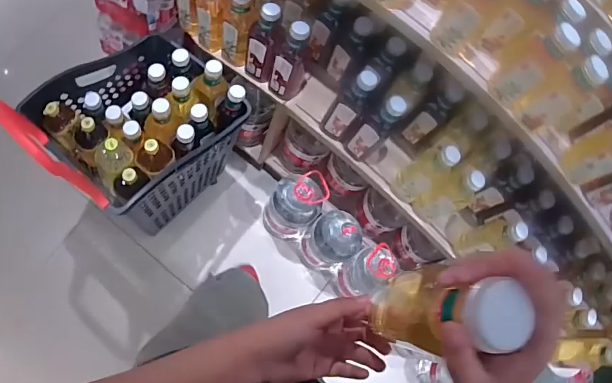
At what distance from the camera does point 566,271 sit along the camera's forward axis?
35.63 inches

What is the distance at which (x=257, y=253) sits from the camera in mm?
1467

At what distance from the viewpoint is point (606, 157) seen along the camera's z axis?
1.922 ft

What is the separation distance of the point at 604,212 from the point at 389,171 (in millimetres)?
539

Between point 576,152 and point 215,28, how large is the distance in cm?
81.8

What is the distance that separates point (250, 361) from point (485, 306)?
0.678 ft

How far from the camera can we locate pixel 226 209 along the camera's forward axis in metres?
1.483

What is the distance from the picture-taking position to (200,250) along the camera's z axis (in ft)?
4.546

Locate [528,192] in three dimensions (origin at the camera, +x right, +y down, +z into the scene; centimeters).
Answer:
(50.6, -1.8, 88.8)

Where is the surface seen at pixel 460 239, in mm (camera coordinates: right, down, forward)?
(401, 108, 1064)

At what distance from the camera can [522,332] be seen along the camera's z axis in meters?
0.200

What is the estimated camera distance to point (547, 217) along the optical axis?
2.928 ft

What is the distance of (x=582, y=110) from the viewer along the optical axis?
633 millimetres

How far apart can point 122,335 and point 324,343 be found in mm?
1091

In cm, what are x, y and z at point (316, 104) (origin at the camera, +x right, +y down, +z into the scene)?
(3.2, -22.1, 109.0)

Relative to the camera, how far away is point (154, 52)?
1116 millimetres
